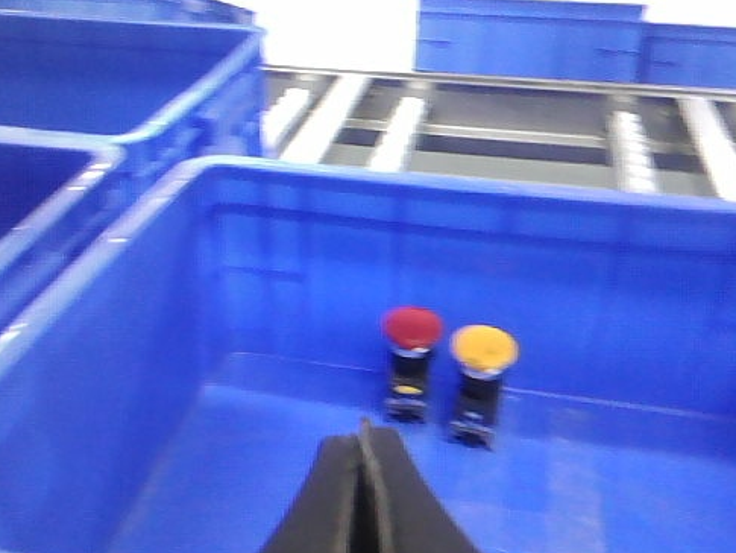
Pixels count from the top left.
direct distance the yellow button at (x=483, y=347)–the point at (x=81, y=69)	21.5 inches.
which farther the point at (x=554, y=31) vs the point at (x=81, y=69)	The point at (x=554, y=31).
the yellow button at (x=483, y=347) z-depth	17.3 inches.
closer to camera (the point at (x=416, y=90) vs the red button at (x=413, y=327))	The red button at (x=413, y=327).
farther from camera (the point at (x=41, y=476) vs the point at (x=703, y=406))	The point at (x=703, y=406).
